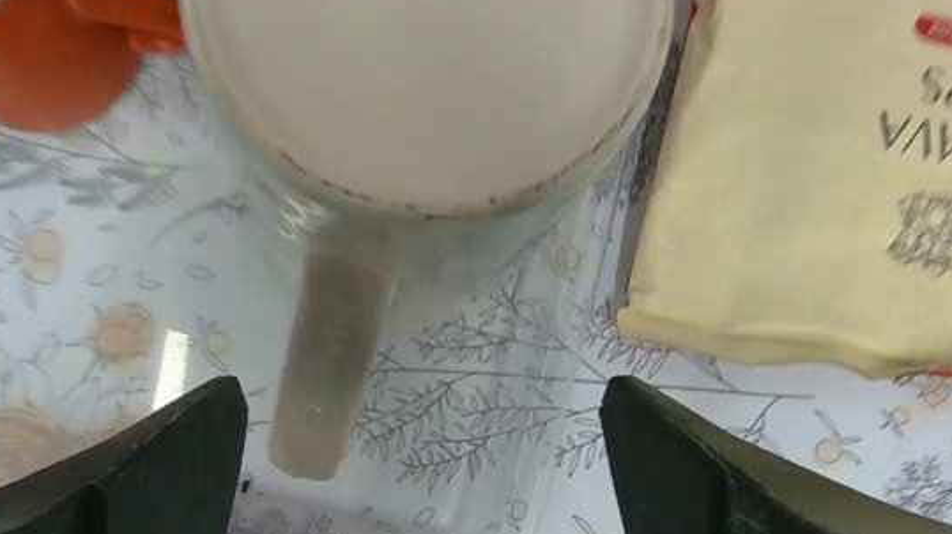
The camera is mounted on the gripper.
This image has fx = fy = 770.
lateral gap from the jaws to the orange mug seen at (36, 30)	11 centimetres to the left
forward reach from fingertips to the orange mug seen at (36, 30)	11 centimetres
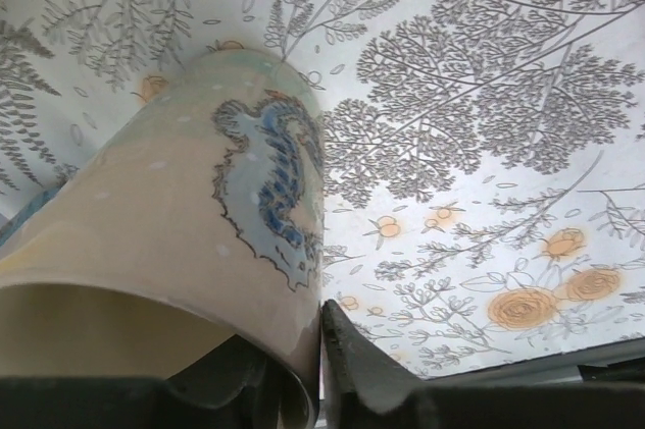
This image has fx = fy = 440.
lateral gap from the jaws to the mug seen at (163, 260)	3 centimetres to the left
